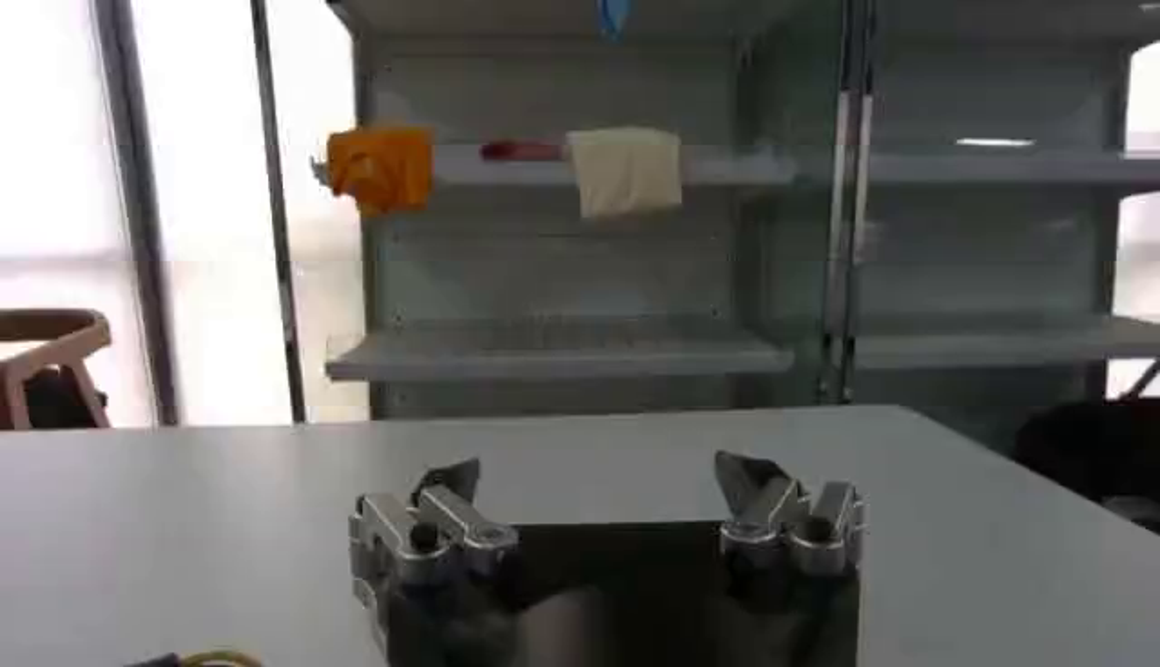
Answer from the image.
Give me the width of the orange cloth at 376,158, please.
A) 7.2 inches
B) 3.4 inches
A

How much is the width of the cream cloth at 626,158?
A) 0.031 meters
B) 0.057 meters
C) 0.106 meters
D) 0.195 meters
D

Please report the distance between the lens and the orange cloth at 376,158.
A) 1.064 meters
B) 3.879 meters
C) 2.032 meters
A

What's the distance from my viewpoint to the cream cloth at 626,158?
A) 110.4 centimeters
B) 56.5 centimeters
A

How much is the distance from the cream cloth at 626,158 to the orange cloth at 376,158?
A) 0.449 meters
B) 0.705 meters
A

